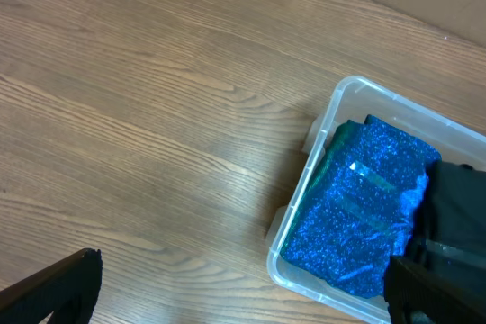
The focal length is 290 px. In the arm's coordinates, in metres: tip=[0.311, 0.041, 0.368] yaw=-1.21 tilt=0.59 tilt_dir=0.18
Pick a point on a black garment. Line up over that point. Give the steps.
Black garment: pixel (471, 216)
Going straight down, the gripper lands at: (212, 212)
Error right in the image: about 0.317 m
Error up in the image: about 0.002 m
Image right, in the arm's axes = (cos(yaw), sin(yaw)) = (cos(-1.21), sin(-1.21)) = (0.353, -0.936)
Image up, in the arm's axes = (-sin(yaw), cos(yaw)) = (0.936, 0.353)
Move = error right * image right + error up * image up = 0.317 * (0.353, -0.936) + 0.002 * (0.936, 0.353) = (0.114, -0.296) m
Target = tip + move = (0.311, 0.041) + (0.114, -0.296) = (0.425, -0.255) m
Length of the move = sqrt(0.114^2 + (-0.296)^2) = 0.317 m
Lined up before the move (within 0.02 m)? 0.317 >= 0.02, so no
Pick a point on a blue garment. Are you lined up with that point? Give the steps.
Blue garment: pixel (351, 229)
Going straight down, the gripper lands at: (212, 212)
Error right in the image: about 0.169 m
Error up in the image: about -0.014 m
Image right, in the arm's axes = (cos(yaw), sin(yaw)) = (cos(-1.21), sin(-1.21)) = (0.353, -0.936)
Image up, in the arm's axes = (-sin(yaw), cos(yaw)) = (0.936, 0.353)
Move = error right * image right + error up * image up = 0.169 * (0.353, -0.936) + (-0.014) * (0.936, 0.353) = (0.047, -0.163) m
Target = tip + move = (0.311, 0.041) + (0.047, -0.163) = (0.358, -0.122) m
Length of the move = sqrt(0.047^2 + (-0.163)^2) = 0.170 m
Lined up (within 0.02 m)? 0.170 >= 0.02, so no
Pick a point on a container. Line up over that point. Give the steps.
Container: pixel (361, 99)
Going straight down, the gripper lands at: (212, 212)
Error right in the image: about 0.194 m
Error up in the image: about 0.158 m
Image right, in the arm's axes = (cos(yaw), sin(yaw)) = (cos(-1.21), sin(-1.21)) = (0.353, -0.936)
Image up, in the arm's axes = (-sin(yaw), cos(yaw)) = (0.936, 0.353)
Move = error right * image right + error up * image up = 0.194 * (0.353, -0.936) + 0.158 * (0.936, 0.353) = (0.216, -0.126) m
Target = tip + move = (0.311, 0.041) + (0.216, -0.126) = (0.527, -0.085) m
Length of the move = sqrt(0.216^2 + (-0.126)^2) = 0.250 m
Lined up before the move (within 0.02 m)? 0.250 >= 0.02, so no
